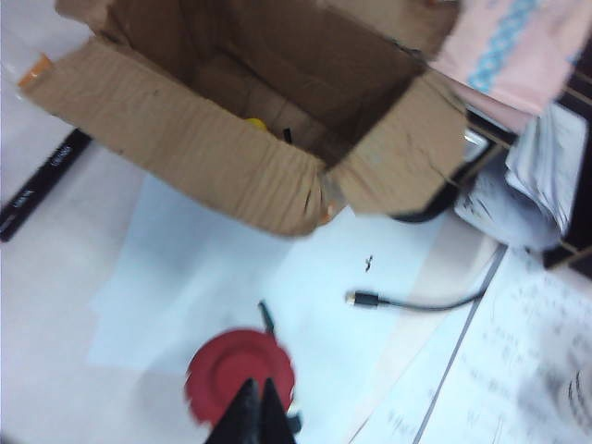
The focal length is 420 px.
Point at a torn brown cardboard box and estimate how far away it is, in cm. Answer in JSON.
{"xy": [169, 78], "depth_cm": 27.2}
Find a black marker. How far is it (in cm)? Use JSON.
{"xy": [38, 187], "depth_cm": 33.1}
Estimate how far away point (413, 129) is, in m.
0.262
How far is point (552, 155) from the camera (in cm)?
34.7
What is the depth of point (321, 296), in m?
0.359
